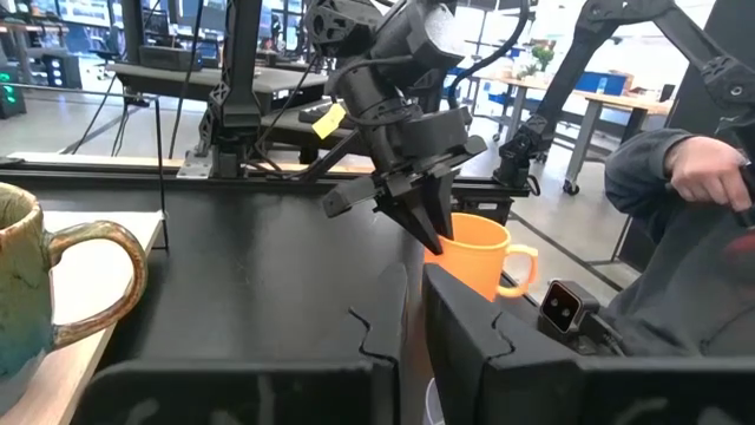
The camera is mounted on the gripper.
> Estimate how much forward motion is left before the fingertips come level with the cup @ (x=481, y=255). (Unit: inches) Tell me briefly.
9.1 in.
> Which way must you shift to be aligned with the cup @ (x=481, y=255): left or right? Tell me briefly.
Hmm, right.
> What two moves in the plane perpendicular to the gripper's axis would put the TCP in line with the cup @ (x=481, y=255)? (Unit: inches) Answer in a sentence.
Shift 3.4 in to the right and 4.1 in down.
